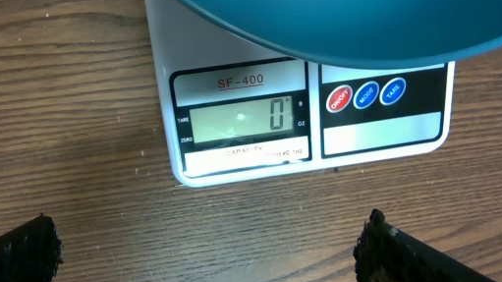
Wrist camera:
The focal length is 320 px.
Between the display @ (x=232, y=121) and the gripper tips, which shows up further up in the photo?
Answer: the display @ (x=232, y=121)
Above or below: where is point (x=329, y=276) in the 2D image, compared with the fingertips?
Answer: below
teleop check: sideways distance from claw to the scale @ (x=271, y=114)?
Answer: right: 29 mm
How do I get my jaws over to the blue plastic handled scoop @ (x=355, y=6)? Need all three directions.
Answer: right: 61 mm, up: 58 mm, forward: 75 mm
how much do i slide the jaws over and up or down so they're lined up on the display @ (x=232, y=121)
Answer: right: 9 mm, up: 2 mm
